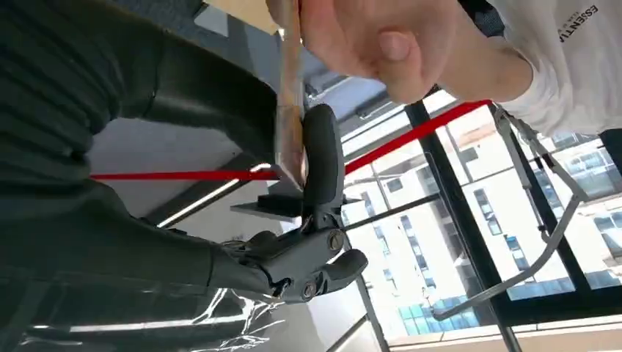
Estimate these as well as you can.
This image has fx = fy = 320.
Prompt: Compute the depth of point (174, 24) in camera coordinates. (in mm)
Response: roughly 1426 mm

